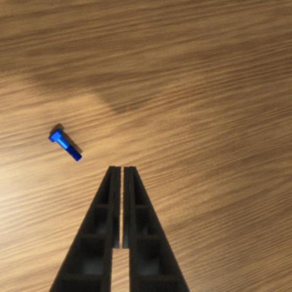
Camera distance of the surface at (51, 74)?
(A) 4 inches (B) 7 inches (C) 12 inches (D) 2 inches
(B)
Which lies at a shorter distance from the camera: the surface at (195, 89) or the bolt at (64, 143)?
(A) the bolt at (64, 143) (B) the surface at (195, 89)
(A)
Compare the depth of the surface at (202, 33) and the surface at (10, 67). Which is farther?
(A) the surface at (10, 67) (B) the surface at (202, 33)
(B)
Camera-to-surface at (49, 196) range?
(A) 29 inches (B) 14 inches (C) 4 inches (D) 7 inches
(D)
